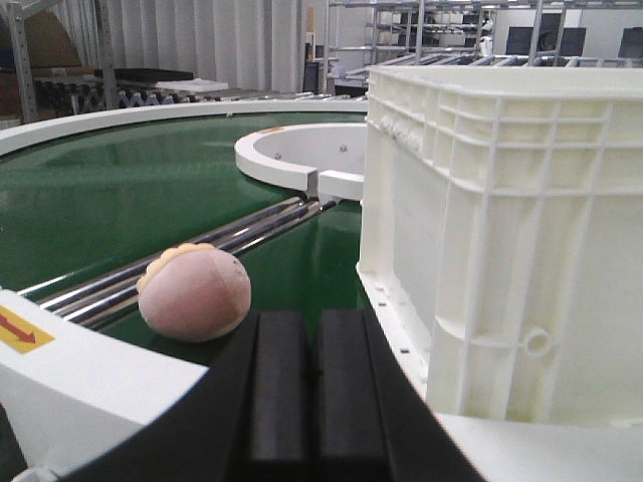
### Work out whether the spot at column 186, row 155 or the spot at column 443, row 416 is the more distant one. Return JSON.
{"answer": "spot at column 186, row 155"}

### How much more distant from the viewpoint is the spot at column 176, row 210 than the spot at column 366, row 422 (centimeters)? Return JSON.
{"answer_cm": 67.9}

### Tell me how far it is between the box at column 501, row 230 and the spot at column 398, row 434. (Unit: centimeters) Return JSON.
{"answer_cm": 21.7}

### How far is the box at column 501, row 230 from where the picture was taken (centimeters)? Return JSON.
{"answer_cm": 27.0}

### Does the spot at column 561, row 324 sit beyond the 10 cm mark from the camera? Return JSON.
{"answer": true}

### Which object, the spot at column 545, row 130 or the spot at column 398, row 434, has more distance to the camera? Return JSON.
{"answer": "spot at column 545, row 130"}

